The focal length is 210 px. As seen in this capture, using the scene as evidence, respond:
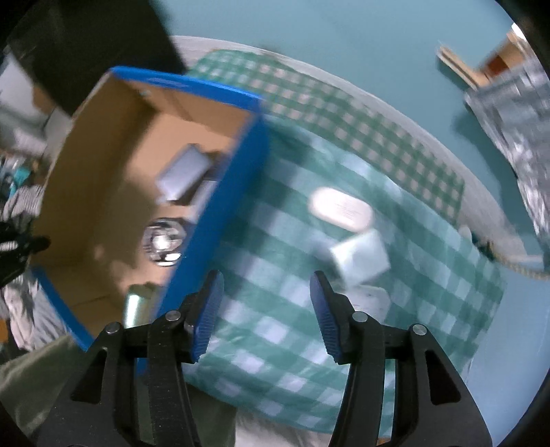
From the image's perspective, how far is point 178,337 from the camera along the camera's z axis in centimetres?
6.7

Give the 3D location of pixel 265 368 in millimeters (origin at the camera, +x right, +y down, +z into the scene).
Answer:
(-2, 192, 233)

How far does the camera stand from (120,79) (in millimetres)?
185

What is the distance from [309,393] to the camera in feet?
0.737

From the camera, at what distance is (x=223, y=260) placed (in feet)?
0.811

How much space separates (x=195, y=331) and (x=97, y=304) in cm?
27.3

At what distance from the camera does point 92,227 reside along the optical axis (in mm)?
262

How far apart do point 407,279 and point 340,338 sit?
9.17 inches

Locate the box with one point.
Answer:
[220,206]

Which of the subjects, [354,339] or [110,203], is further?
[110,203]

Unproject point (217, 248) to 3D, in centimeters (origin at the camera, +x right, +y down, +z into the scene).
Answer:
(-5.9, 3.0, 25.0)

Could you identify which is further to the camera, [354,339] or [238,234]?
[238,234]

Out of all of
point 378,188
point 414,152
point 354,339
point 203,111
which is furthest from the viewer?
point 414,152

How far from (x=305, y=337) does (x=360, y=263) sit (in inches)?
4.53

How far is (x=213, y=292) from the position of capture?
0.096m

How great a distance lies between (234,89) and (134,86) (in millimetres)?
180

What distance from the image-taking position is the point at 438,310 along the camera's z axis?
0.724 ft

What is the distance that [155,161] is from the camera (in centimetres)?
26.3

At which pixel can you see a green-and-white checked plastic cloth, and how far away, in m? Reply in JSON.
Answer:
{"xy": [292, 344], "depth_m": 0.234}
